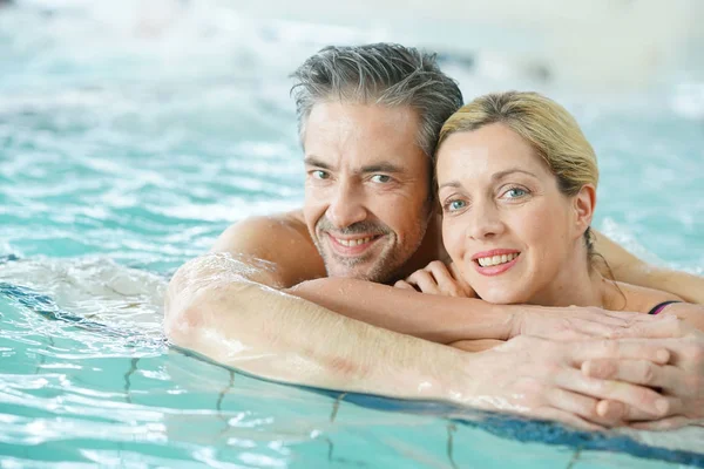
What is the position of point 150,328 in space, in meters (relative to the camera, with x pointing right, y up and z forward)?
(-0.87, -0.41, 3.63)

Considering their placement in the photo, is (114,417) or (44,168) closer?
(114,417)

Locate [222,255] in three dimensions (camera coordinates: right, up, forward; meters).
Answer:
(-0.56, -0.09, 3.62)

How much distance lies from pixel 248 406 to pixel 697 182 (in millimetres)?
8578

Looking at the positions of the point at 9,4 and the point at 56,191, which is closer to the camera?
the point at 56,191

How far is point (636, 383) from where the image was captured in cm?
260

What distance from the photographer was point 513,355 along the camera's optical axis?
107 inches

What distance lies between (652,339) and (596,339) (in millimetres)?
180

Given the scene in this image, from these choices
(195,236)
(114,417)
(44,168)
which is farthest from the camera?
(44,168)

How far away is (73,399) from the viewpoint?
286cm

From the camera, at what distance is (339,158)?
3.64m

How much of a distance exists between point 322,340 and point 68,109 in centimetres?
946

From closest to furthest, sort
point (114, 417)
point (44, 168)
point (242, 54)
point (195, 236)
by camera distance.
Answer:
point (114, 417)
point (195, 236)
point (44, 168)
point (242, 54)

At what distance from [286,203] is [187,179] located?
115cm

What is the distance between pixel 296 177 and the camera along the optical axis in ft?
30.4

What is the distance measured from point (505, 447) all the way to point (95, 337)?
180 centimetres

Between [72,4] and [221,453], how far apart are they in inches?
801

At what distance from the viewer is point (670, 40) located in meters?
21.1

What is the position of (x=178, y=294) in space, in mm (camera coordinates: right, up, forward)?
(-678, -237, 3277)

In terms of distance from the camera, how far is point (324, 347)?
287cm

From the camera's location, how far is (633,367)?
8.49 feet

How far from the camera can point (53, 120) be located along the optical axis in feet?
34.9

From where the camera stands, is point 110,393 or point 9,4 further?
point 9,4
